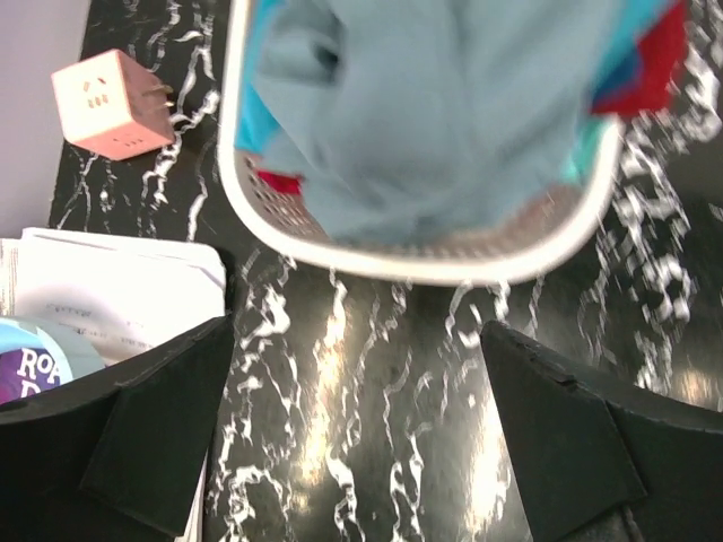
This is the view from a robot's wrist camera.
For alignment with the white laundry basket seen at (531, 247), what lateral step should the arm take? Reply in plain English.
About 3.9 inches to the right, I think.
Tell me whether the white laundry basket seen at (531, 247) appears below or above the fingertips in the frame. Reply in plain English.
In the frame, the white laundry basket seen at (531, 247) is above the fingertips.
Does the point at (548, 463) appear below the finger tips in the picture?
Yes.
